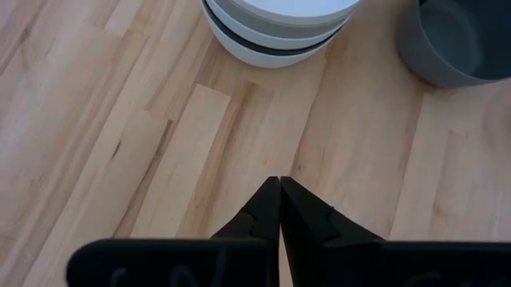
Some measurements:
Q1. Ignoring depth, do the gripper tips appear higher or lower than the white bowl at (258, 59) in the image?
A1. lower

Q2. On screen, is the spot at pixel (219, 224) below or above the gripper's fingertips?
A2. below

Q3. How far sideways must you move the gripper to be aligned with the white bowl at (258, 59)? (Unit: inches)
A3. left 0.4in

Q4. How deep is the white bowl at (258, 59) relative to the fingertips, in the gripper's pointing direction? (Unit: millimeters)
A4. 183mm

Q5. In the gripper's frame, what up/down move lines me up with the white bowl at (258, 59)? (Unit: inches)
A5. up 1.9in

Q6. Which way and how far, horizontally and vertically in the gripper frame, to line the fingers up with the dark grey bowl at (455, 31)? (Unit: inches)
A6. right 9.6in, then up 3.2in

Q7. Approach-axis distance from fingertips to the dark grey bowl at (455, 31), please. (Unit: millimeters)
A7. 265mm

